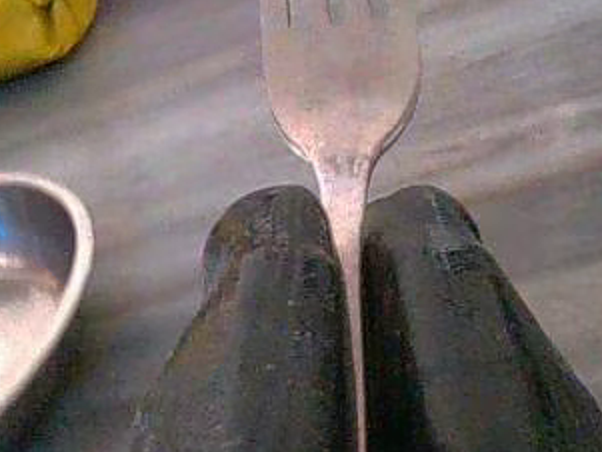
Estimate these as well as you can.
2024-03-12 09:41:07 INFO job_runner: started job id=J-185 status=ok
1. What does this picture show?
It shows a close-up from a gripper's camera, with its two dark fingers on either side of a utensil's handle above a grey streaked surface.
2. How much more depth does the metal fork @ x=333, y=25 have than point x=209, y=391? Give it in m. A rough figure will do. Use a full sentence.
From the camera, the metal fork @ x=333, y=25 is more distant than point x=209, y=391 by 0.06 meters.
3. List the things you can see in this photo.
A metal fork, two dark gripper fingers, part of a shiny rimmed metal object and part of a yellow object, over a grey streaked surface.
4. Which has the larger depth value, point x=397, y=201 or point x=163, y=159? Use a full sentence.
As for point x=397, y=201 and point x=163, y=159, the farther away is point x=163, y=159.
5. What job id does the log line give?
J-185
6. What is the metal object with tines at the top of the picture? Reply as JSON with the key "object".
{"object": "fork"}
